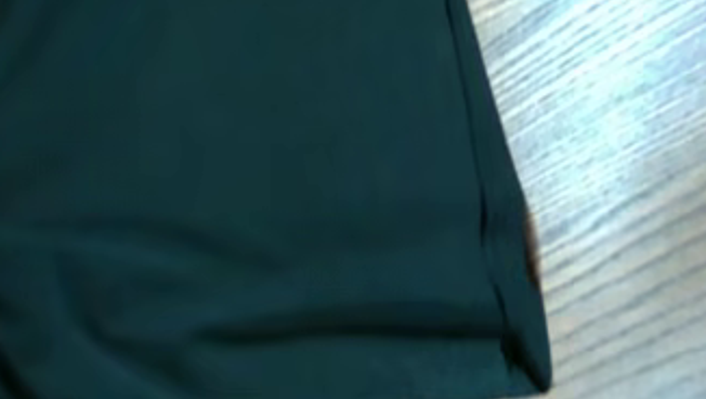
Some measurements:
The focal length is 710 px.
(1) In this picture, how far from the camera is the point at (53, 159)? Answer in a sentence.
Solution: The z-distance from the camera to the point at (53, 159) is 17.8 in.
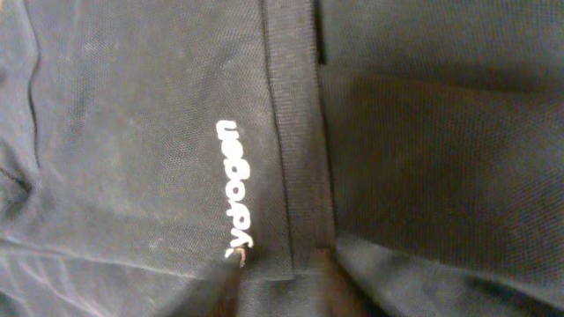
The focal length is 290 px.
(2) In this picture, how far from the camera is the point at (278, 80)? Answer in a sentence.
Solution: The z-distance from the camera to the point at (278, 80) is 3.5 in.
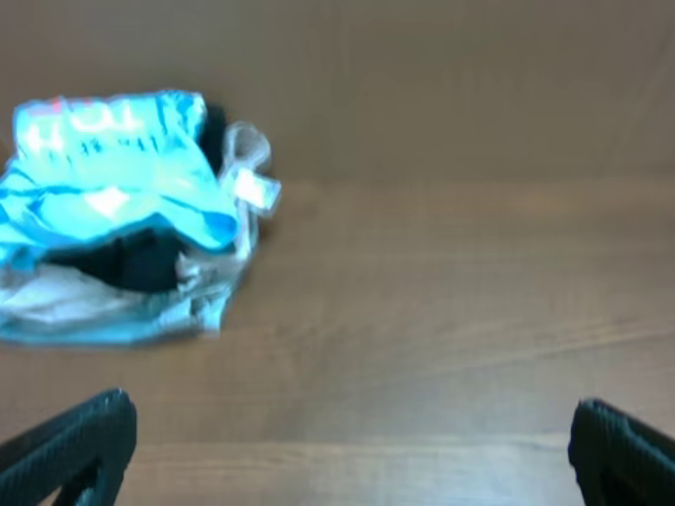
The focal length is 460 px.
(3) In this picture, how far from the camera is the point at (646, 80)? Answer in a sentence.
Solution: The z-distance from the camera to the point at (646, 80) is 20.8 in.
